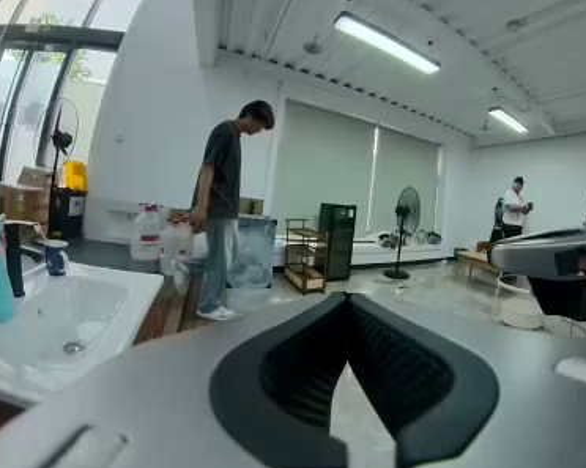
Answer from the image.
the surface at (x=249, y=308) distance to camera - 233cm
nearest to cam (the surface at (x=495, y=200)|the surface at (x=306, y=89)) - The surface at (x=306, y=89)
distance from the surface at (x=249, y=308) to the surface at (x=306, y=89) - 287cm
direct distance the surface at (x=512, y=311)–the surface at (x=495, y=200) - 308cm
viewer distance to the surface at (x=391, y=66) - 229cm
